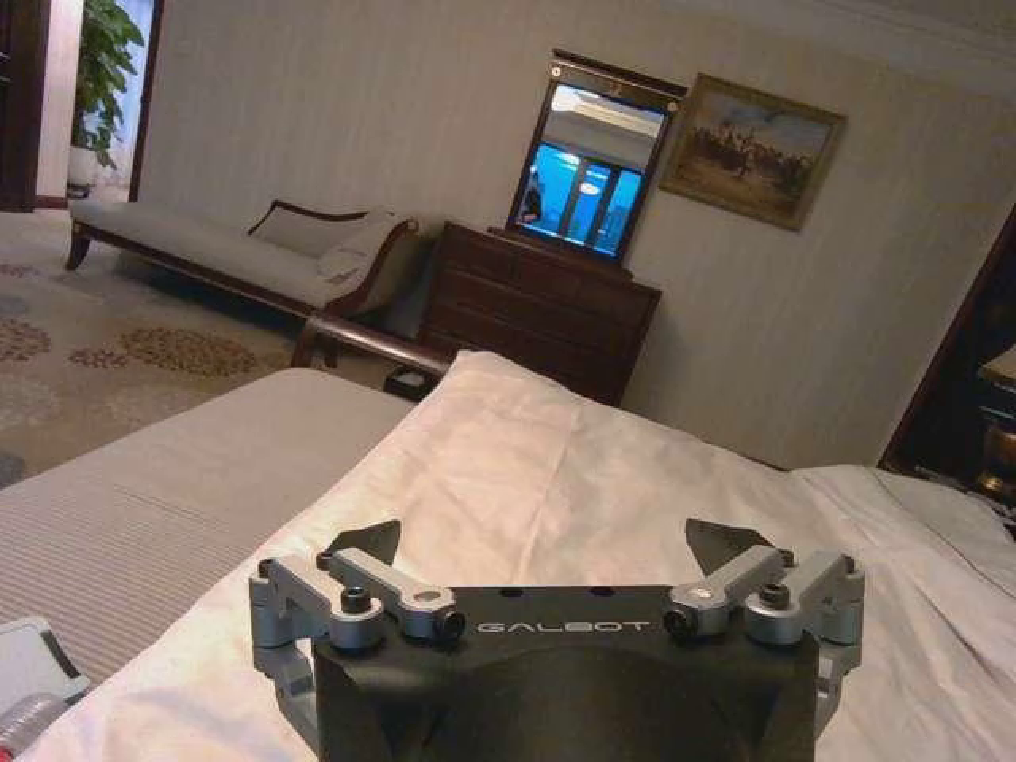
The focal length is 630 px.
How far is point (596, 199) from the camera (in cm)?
350.3
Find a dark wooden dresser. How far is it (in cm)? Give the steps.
Position in the image: (562, 313)
Edge pixels: (435, 279), (639, 344)
Apparent span = √((639 − 435)² + (344 − 279)²) = 214 px
Real span ≈ 110.5 cm
Depth = focal length × real span ÷ apparent span = 630 × 110.5 ÷ 214 = 325.3 cm
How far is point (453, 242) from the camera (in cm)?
320.6
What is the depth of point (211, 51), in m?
3.653
